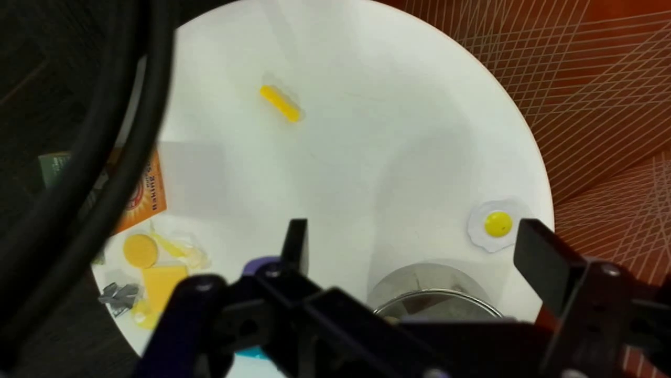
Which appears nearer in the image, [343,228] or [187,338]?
[187,338]

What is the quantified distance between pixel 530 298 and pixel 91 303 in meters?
1.52

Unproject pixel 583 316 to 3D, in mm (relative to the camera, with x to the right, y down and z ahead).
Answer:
(56, 29, 88)

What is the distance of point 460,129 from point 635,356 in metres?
0.33

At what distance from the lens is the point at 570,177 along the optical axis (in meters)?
0.70

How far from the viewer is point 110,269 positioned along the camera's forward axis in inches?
21.04

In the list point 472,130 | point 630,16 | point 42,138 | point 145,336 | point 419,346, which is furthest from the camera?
point 42,138

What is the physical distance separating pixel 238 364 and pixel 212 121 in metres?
0.34

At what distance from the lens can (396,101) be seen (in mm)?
444

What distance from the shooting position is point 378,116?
449 mm

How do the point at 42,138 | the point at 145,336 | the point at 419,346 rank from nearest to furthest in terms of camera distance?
1. the point at 419,346
2. the point at 145,336
3. the point at 42,138

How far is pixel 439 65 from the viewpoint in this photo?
0.43 meters

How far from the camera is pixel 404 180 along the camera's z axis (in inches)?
18.16

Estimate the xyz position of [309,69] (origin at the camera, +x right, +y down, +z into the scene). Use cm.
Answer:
(-3.4, -13.9, 44.5)

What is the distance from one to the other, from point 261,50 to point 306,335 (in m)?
0.41

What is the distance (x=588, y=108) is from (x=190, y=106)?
65.8 cm

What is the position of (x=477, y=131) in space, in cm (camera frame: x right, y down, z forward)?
(16.0, -6.7, 44.3)

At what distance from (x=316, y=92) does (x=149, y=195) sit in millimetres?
235

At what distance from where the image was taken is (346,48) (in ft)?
1.44

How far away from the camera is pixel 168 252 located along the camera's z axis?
1.698 ft

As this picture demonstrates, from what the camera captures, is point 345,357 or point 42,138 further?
point 42,138

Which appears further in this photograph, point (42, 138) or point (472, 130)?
point (42, 138)

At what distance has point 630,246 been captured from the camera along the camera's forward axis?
53.3cm
